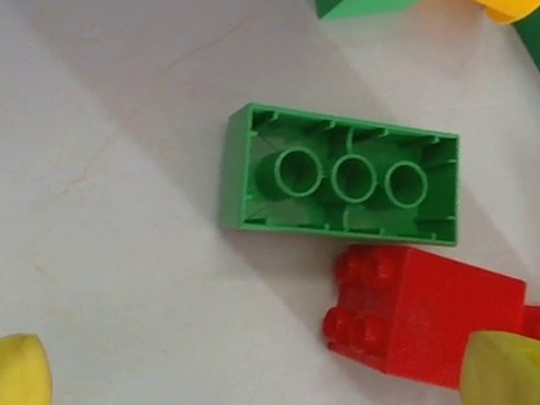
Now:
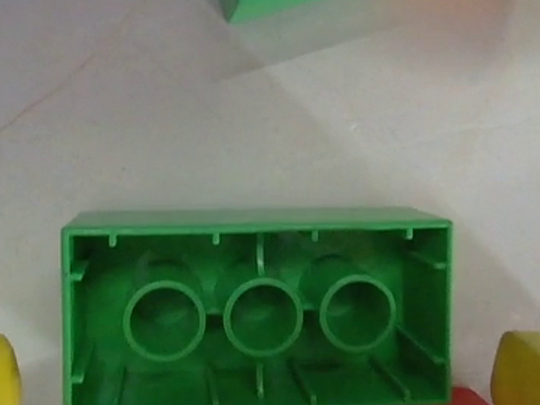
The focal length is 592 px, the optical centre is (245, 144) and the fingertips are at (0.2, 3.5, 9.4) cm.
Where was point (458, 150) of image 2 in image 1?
[448, 118]
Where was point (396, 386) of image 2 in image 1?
[427, 232]
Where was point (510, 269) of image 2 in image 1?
[478, 197]
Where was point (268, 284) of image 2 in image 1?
[357, 158]
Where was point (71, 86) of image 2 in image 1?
[224, 40]
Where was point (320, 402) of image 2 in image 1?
[385, 233]
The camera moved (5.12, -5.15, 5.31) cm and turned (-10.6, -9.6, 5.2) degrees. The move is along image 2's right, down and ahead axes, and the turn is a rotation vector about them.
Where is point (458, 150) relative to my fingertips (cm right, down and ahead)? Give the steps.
In image 1: (448, 118)
Lens distortion: small
Without the rotation = (448, 118) rotated by (10.6, 9.6, -5.2) degrees = (566, -26)
Shift in y = -26 - 150 = -176 px
Pixels from centre = -26 - 144 = -170 px
Depth = (focal length * move down - pixels from centre * move ahead) / shift = (592 * (-5.15) - (-170) * 5.31) / (-176) = (-3048.8 - (-902.7)) / (-176) = -2146.1 / (-176) = 12.2 cm
Right of the camera = (x - centre x) * depth / focal length = (458 - 245) * 12.2 / 592 = 4.4 cm
Down from the camera = (y - centre y) * depth / focal length = (150 - 144) * 12.2 / 592 = 0.1 cm
From the fingertips = (right, down, depth) - fingertips = (4.4, 0.1, 12.2) - (0.2, 3.5, 9.4) = (4.2, -3.4, 2.8) cm
Is that point where the fingertips would close? no
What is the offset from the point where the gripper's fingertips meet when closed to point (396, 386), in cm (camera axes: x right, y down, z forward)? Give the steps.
In image 1: (427, 232)
Lens distortion: small
Without the rotation = (427, 232) rotated by (10.6, 9.6, -5.2) degrees = (543, 101)
Shift in y = 101 - 386 = -285 px
Pixels from centre = 101 - 144 = -43 px
Depth = (focal length * move down - pixels from centre * move ahead) / shift = (592 * (-5.15) - (-43) * 5.31) / (-285) = (-3048.8 - (-228.33)) / (-285) = -2820.47 / (-285) = 9.9 cm
Right of the camera = (x - centre x) * depth / focal length = (396 - 245) * 9.9 / 592 = 2.5 cm
Down from the camera = (y - centre y) * depth / focal length = (386 - 144) * 9.9 / 592 = 4.0 cm
From the fingertips = (right, down, depth) - fingertips = (2.5, 4.0, 9.9) - (0.2, 3.5, 9.4) = (2.3, 0.5, 0.5) cm
Is that point where the fingertips would close? maybe
